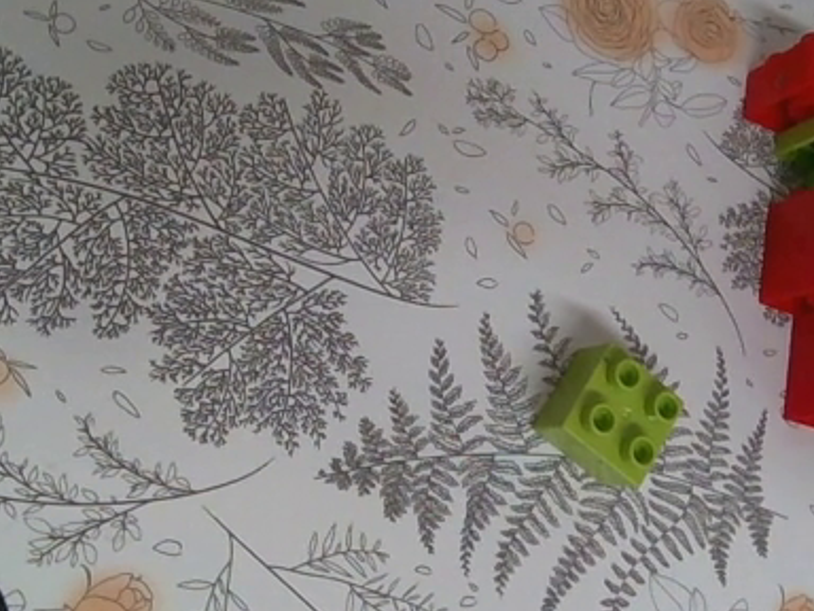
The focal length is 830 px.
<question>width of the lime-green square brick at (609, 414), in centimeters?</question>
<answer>About 3.5 cm across.</answer>
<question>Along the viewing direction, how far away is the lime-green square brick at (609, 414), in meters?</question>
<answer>0.240 m from the camera.</answer>
